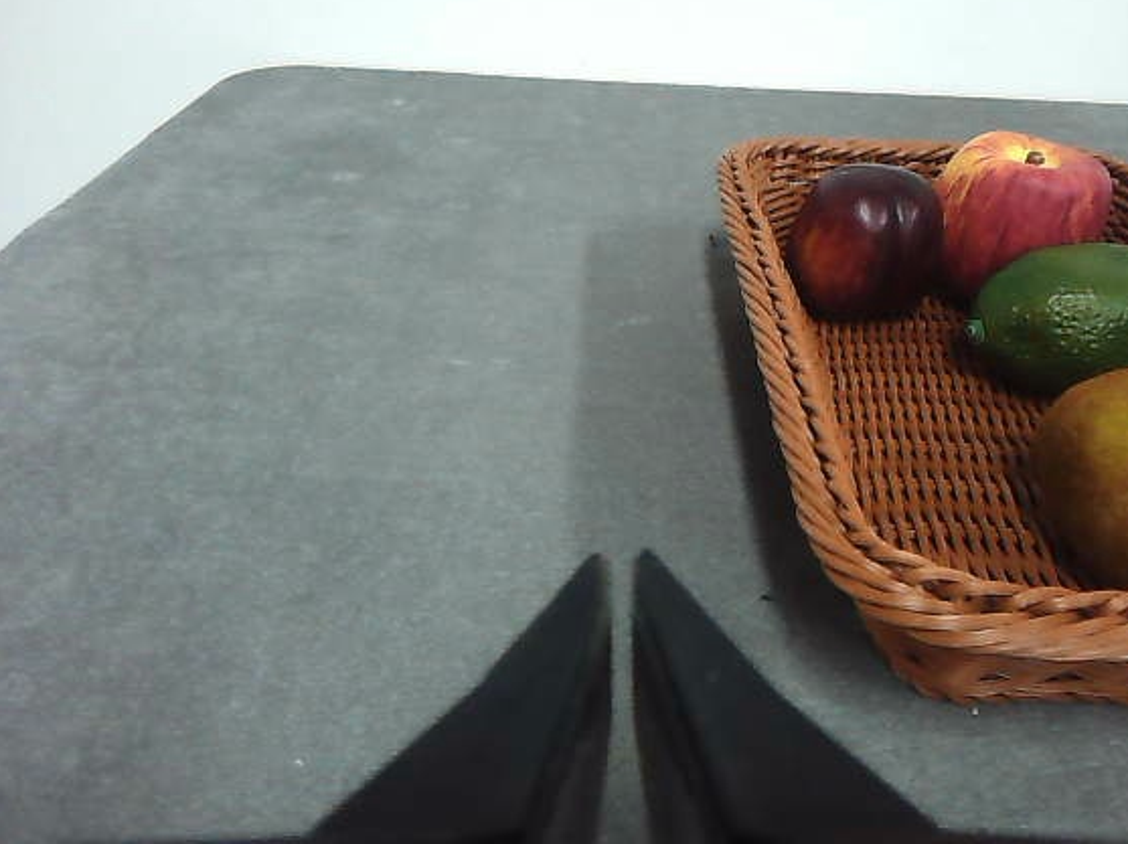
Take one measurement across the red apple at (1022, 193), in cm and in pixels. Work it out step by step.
Actual size: about 6.7 cm
Edge pixels: (945, 228), (1100, 160)
Size in pixels = sqrt((1100 - 945)^2 + (228 - 160)^2) = 169 px
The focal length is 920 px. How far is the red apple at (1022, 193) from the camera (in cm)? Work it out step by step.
Depth = focal length * actual size / size in pixels = 920 * 6.7 / 169 = 36.5 cm
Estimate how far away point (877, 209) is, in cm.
36.5
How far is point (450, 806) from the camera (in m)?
0.07
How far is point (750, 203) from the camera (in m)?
0.37
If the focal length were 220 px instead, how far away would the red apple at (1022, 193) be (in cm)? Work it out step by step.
Depth = focal length * actual size / size in pixels = 220 * 6.7 / 169 = 8.7 cm
